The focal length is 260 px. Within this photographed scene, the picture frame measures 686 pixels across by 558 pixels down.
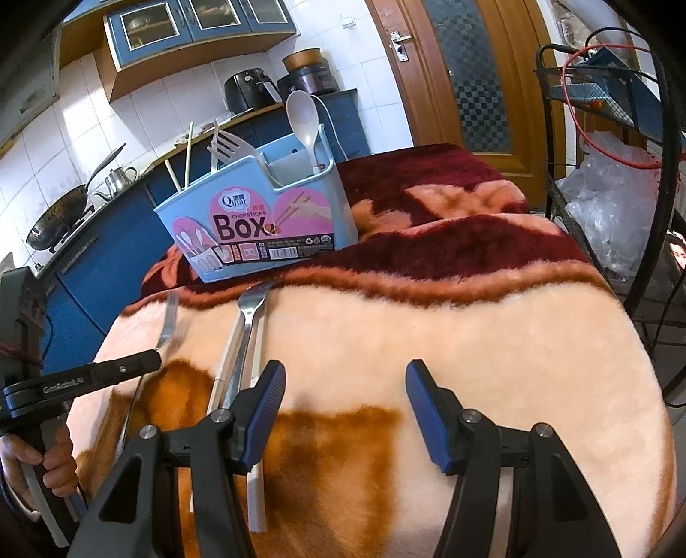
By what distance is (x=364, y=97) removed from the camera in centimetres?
119.6

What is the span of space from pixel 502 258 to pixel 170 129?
1.472 metres

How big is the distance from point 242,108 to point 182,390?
4.307 feet

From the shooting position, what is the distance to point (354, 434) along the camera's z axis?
109mm

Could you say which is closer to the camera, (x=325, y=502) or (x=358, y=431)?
(x=325, y=502)

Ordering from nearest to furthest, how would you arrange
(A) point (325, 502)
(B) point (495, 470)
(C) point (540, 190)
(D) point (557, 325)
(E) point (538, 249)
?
(B) point (495, 470) < (A) point (325, 502) < (D) point (557, 325) < (E) point (538, 249) < (C) point (540, 190)

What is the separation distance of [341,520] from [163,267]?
0.448 m

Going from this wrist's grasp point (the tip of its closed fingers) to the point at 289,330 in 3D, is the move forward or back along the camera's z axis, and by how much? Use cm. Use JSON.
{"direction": "forward", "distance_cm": 4.3}

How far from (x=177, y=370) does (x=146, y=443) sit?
0.146 m

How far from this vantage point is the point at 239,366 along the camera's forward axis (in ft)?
0.505

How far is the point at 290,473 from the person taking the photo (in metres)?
0.101

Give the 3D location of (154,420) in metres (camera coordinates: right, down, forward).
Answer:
(-0.144, 0.093, 0.146)

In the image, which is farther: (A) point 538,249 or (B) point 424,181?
(B) point 424,181

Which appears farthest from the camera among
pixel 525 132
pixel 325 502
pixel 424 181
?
pixel 525 132

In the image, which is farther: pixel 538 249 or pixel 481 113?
pixel 481 113

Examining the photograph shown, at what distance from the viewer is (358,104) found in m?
1.241

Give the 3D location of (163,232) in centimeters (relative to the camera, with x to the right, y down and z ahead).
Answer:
(-55.7, -20.1, 65.6)

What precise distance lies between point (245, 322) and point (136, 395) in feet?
0.457

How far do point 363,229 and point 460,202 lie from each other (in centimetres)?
10.5

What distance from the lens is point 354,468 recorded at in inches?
3.79

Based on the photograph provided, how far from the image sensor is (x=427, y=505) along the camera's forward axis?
0.075 metres

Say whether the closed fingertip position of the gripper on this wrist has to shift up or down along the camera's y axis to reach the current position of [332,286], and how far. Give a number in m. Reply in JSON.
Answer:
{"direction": "up", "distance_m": 0.045}

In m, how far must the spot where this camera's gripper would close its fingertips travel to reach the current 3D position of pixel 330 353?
0.022

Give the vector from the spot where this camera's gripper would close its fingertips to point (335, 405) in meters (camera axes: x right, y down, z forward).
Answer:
(-0.005, 0.017, -0.006)

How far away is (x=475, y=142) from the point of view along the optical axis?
1.044 meters

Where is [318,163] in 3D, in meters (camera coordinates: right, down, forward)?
(-0.023, -0.122, 0.215)

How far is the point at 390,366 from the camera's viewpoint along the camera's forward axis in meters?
0.130
